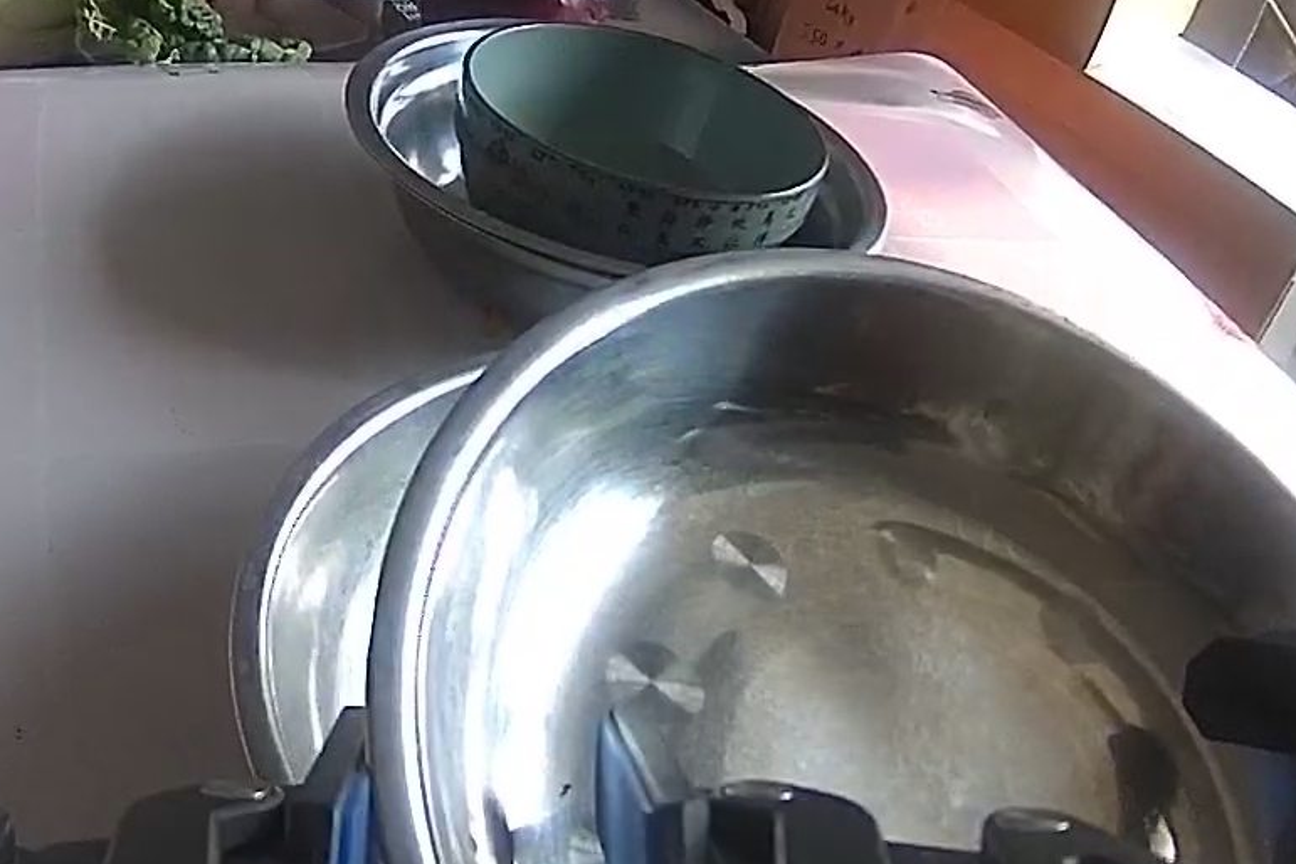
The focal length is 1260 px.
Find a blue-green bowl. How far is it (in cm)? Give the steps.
Position in the image: (619, 185)
Edge pixels: (458, 97), (814, 197)
Size in the image = √((814 - 458)² + (197 - 97)²) = 370 px
Actual size ≈ 10.2 cm
Distance = focal length × actual size / size in the image = 1260 × 10.2 / 370 = 34.7 cm
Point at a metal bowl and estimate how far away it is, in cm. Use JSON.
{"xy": [853, 526], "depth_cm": 20.3}
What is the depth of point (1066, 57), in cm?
92.1
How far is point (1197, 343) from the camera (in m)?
0.443
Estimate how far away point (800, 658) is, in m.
0.187
